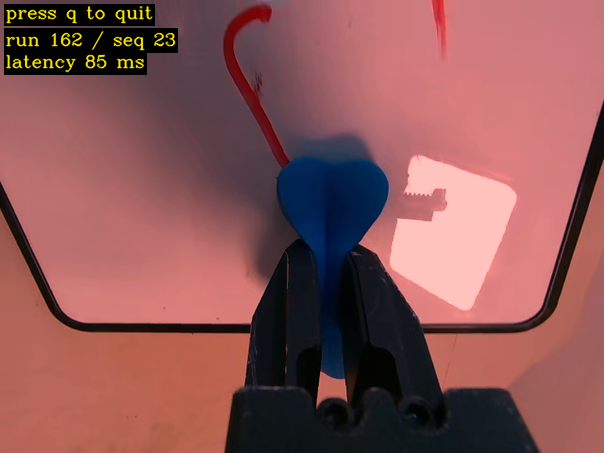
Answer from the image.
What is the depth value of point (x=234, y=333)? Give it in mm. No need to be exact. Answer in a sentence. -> The range from the camera to point (x=234, y=333) is 164 millimeters.
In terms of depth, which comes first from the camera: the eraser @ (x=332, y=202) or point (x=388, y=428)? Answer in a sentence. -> Of point (x=388, y=428) and the eraser @ (x=332, y=202), the one nearer the lens is point (x=388, y=428).
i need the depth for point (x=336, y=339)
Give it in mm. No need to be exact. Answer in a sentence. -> The depth of point (x=336, y=339) is 114 millimeters.
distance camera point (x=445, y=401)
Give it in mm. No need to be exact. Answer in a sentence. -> The estimated depth of point (x=445, y=401) from the camera is 64 millimeters.
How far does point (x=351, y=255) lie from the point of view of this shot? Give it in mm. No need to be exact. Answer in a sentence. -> Relative to the camera, point (x=351, y=255) sits at a depth of 109 millimeters.
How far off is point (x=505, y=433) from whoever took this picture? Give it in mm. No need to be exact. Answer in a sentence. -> The distance between the lens and point (x=505, y=433) is 60 millimeters.
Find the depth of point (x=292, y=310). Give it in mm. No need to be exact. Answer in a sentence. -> In this image, the depth of point (x=292, y=310) is roughly 87 millimeters.
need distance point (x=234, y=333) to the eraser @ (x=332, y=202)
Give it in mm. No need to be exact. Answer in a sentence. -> The distance of point (x=234, y=333) from the eraser @ (x=332, y=202) is about 84 millimeters.
